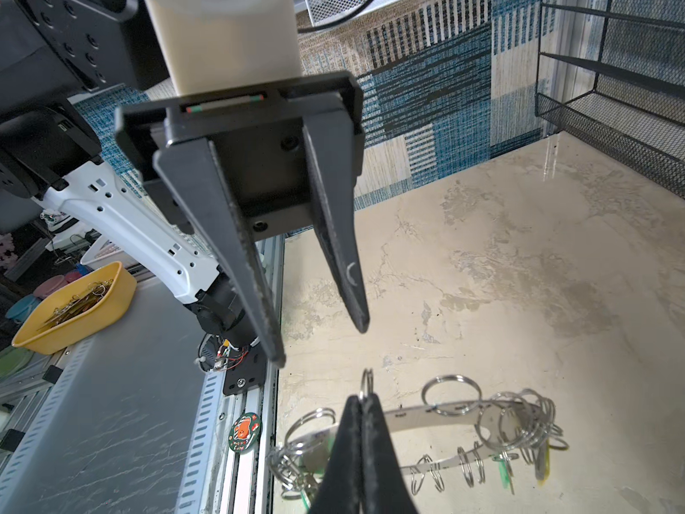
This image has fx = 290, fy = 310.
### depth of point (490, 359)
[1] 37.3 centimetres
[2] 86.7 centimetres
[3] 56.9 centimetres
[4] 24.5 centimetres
[1] 37.3 centimetres

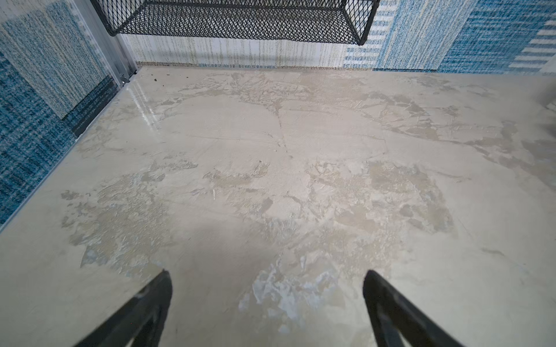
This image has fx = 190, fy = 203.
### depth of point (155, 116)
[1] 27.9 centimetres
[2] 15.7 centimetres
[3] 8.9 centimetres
[1] 27.9 centimetres

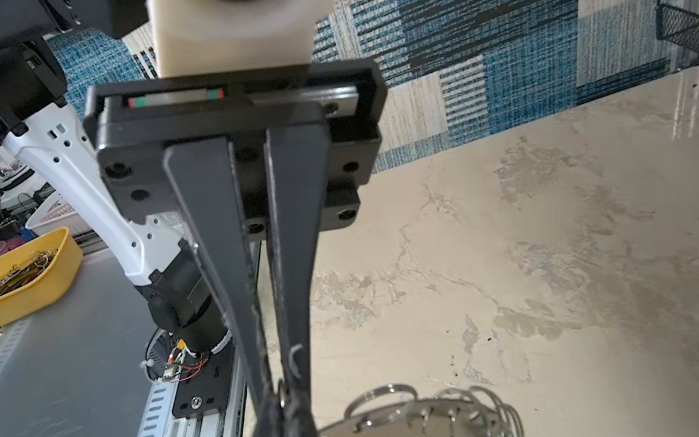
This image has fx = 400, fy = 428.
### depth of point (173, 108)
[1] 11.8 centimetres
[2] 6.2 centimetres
[1] 11.8 centimetres

